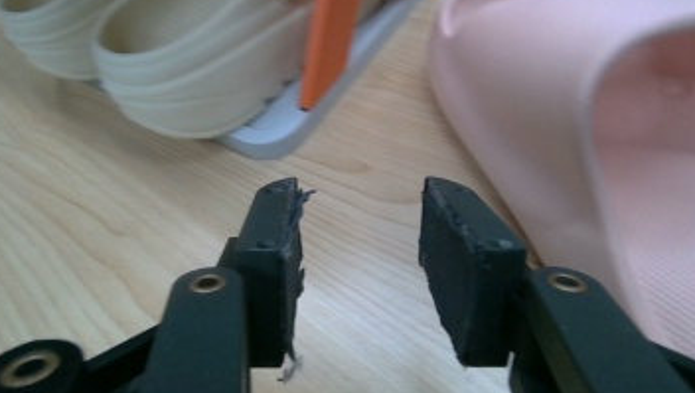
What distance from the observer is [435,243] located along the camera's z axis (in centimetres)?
9.2

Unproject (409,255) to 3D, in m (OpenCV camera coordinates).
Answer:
(0.026, 0.025, 0.183)

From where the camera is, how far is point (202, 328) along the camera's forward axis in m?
0.059

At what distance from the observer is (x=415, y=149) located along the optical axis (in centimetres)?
21.5

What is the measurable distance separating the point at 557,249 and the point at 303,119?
132 millimetres

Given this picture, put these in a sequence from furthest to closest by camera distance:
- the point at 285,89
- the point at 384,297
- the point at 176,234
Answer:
1. the point at 285,89
2. the point at 176,234
3. the point at 384,297

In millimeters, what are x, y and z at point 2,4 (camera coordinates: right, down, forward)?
(-208, -116, 246)

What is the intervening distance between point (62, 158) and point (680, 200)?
31.8 cm

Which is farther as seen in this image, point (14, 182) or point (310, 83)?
point (14, 182)

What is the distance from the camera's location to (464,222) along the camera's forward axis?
0.083 meters

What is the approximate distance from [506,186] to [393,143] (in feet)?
0.204

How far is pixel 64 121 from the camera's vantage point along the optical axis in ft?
0.896

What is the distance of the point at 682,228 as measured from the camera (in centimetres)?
17.3

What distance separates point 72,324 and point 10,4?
0.673 ft

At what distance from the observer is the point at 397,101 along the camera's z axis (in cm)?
23.5

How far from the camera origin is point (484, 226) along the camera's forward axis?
8.1cm

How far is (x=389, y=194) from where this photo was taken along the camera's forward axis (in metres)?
0.202

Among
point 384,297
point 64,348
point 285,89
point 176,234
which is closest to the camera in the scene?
point 64,348

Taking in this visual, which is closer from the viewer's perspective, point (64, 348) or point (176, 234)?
point (64, 348)

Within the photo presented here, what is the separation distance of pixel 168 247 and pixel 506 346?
0.171 m

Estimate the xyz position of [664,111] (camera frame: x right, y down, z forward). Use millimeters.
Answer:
(138, -37, 192)

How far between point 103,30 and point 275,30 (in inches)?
3.37

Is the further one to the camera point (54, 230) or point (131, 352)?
point (54, 230)
